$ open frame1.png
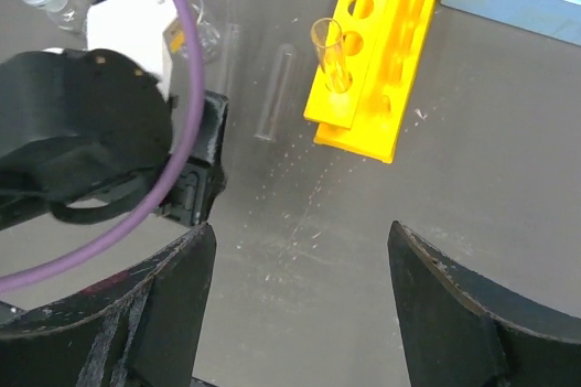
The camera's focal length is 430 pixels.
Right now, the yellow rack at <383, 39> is two hundred seventy-four millimetres from the gripper tips.
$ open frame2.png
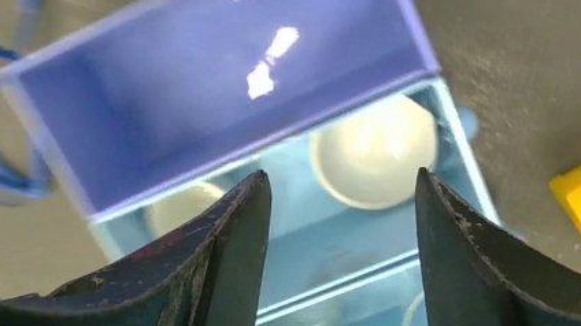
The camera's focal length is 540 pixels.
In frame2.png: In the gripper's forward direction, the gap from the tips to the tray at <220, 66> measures one hundred twenty-six millimetres.
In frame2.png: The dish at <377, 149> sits two hundred eighty-four millimetres from the camera.
